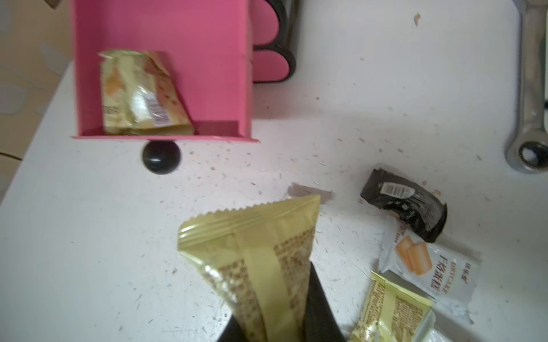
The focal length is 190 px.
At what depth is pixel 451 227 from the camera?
0.648 ft

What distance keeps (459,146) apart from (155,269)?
39.5 centimetres

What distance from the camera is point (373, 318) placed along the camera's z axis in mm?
181

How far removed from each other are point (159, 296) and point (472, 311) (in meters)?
0.336

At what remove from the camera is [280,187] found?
244 mm

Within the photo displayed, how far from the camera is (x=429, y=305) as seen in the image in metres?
0.175

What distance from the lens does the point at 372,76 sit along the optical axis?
0.258 m

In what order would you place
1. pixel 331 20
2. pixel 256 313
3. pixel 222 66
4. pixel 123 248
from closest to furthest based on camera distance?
pixel 256 313 < pixel 222 66 < pixel 123 248 < pixel 331 20

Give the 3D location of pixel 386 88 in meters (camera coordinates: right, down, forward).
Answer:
(0.141, -0.096, 0.250)

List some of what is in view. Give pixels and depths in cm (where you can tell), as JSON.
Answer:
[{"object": "yellow packet", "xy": [261, 260], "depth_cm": 7.1}, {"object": "wrench", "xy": [531, 88]}, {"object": "pink drawer", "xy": [159, 29], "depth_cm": 18.9}]

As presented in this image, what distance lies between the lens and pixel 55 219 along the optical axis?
30.7cm

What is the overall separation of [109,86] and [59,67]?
43.7cm

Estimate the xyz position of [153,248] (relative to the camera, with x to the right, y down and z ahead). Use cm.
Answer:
(-16.9, 10.2, 25.9)

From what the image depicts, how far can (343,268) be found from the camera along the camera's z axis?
0.208 meters

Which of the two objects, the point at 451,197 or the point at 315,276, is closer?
the point at 315,276

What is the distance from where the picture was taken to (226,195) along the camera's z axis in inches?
10.12

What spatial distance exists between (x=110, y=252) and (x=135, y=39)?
263 mm

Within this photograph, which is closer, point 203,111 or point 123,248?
point 203,111
